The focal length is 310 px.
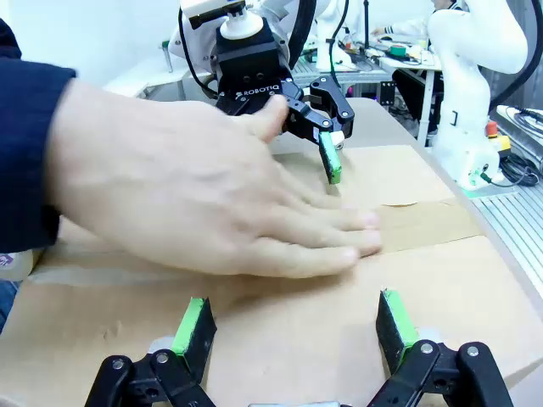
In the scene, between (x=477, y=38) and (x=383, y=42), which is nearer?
(x=477, y=38)

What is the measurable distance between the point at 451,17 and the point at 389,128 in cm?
29.5

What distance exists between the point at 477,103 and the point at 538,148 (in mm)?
366

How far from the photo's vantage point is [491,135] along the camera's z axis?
69.6 centimetres

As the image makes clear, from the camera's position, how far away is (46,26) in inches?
48.26

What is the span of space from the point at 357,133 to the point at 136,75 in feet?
6.256

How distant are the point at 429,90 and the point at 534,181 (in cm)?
125.9

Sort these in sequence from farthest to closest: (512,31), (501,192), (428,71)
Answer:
(428,71), (501,192), (512,31)

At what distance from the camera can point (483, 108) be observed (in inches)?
21.01

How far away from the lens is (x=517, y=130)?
0.720 meters

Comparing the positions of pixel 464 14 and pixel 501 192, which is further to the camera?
pixel 501 192

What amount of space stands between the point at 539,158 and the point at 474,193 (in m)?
0.338

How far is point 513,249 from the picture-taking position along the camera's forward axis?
470mm

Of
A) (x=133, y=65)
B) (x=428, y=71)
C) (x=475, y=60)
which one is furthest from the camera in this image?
(x=133, y=65)

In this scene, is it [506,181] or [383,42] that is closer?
[506,181]

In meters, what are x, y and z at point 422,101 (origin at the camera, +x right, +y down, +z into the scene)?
(0.950, -0.777, 1.771)

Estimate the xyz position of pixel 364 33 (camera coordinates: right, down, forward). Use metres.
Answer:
(0.604, -1.297, 1.818)

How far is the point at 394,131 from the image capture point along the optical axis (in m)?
0.559

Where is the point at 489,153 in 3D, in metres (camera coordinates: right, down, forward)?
(0.502, -0.156, 0.595)

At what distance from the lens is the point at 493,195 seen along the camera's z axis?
0.597 meters

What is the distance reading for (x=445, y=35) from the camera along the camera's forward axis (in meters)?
0.502

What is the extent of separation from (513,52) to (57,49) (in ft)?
7.419

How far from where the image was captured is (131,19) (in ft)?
7.491
